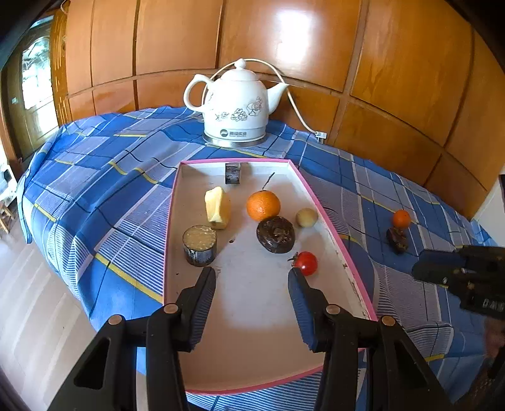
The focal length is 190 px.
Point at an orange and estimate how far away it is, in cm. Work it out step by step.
Location: (264, 204)
Endpoints: (247, 210), (278, 199)
Apparent size = √((278 − 247)² + (210 − 199)²) = 33 px
True size ≈ 4.1 cm
Distance from the camera = focal length × true size ÷ apparent size = 190 × 4.1 ÷ 33 = 23.6 cm
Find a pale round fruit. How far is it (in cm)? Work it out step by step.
Location: (307, 216)
Endpoints: (306, 207), (306, 227)
Apparent size = 227 − 207 = 20 px
True size ≈ 2.5 cm
Distance from the camera = focal length × true size ÷ apparent size = 190 × 2.5 ÷ 20 = 23.8 cm
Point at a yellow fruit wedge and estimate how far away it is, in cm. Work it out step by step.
Location: (218, 204)
Endpoints: (215, 187), (221, 229)
Apparent size = √((221 − 215)² + (229 − 187)²) = 42 px
True size ≈ 5.1 cm
Distance from the camera = focal length × true size ÷ apparent size = 190 × 5.1 ÷ 42 = 23.1 cm
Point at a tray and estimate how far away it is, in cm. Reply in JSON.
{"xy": [251, 346], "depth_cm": 14.6}
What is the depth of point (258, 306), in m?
0.173
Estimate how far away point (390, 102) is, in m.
0.357
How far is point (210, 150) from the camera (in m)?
0.378
